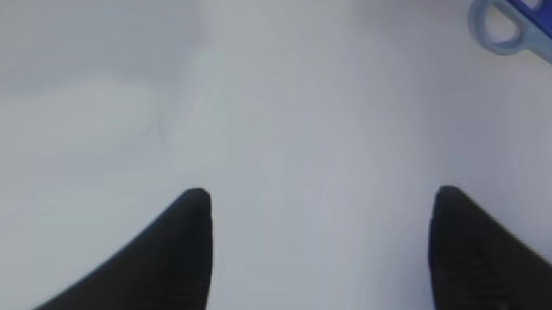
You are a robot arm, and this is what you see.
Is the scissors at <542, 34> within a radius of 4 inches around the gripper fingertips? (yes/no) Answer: No
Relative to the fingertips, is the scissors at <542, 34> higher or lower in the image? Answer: Higher
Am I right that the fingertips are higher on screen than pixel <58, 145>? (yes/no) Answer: No
